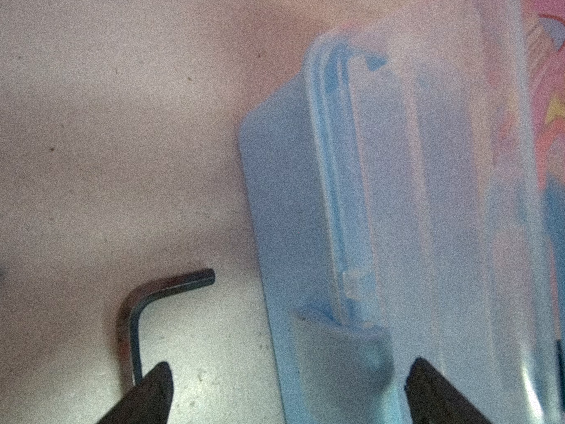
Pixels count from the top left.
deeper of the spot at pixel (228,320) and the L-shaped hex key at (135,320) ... spot at pixel (228,320)
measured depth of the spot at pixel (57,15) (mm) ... 116
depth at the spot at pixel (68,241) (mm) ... 112
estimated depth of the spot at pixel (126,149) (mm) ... 128
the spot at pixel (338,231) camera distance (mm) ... 102
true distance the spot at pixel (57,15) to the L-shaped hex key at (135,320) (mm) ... 122
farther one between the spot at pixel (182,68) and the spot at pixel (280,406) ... spot at pixel (280,406)
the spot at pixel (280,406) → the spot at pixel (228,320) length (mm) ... 66
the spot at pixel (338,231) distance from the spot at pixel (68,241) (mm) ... 107
